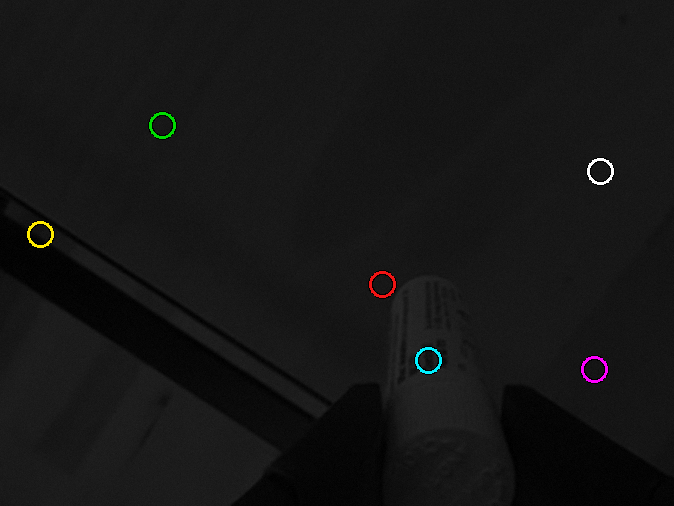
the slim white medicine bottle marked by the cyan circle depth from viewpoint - 107 mm.
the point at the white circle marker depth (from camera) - 169 mm.
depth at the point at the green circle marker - 180 mm.
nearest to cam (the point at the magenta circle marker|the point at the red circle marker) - The point at the red circle marker.
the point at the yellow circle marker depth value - 189 mm.
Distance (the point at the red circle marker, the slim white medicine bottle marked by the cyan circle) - 74 mm.
